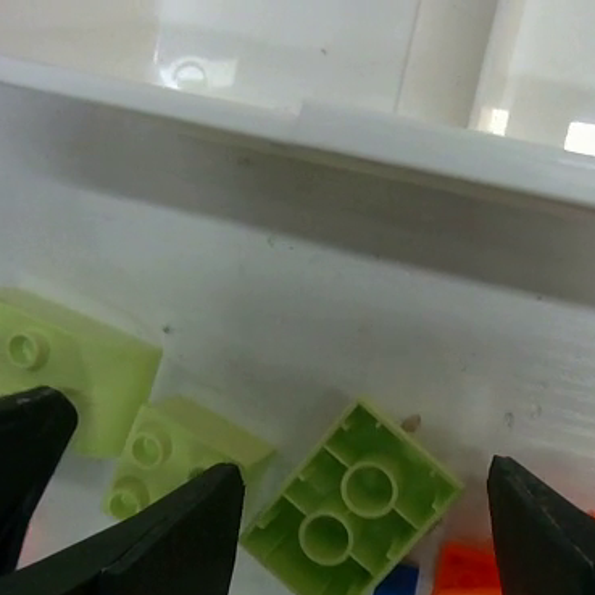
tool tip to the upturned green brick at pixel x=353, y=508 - 0.9 centimetres.
